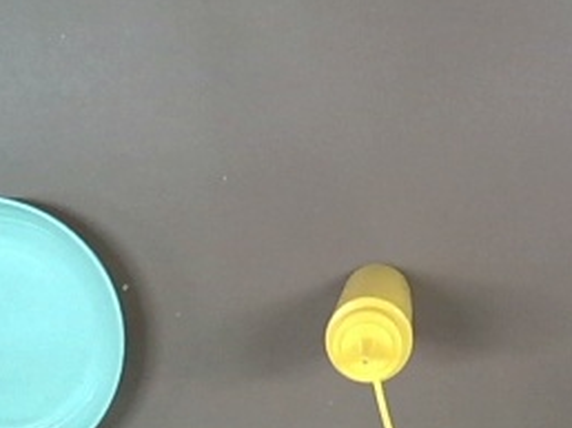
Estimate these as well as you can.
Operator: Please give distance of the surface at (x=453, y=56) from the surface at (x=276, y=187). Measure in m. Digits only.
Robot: 0.155
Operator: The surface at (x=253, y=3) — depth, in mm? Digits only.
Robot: 602
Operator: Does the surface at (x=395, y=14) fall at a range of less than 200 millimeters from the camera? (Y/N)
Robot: N.
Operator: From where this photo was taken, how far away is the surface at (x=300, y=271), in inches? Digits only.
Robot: 24.3
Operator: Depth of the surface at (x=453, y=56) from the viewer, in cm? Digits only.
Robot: 58.5
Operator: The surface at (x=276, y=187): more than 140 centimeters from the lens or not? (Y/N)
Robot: N.
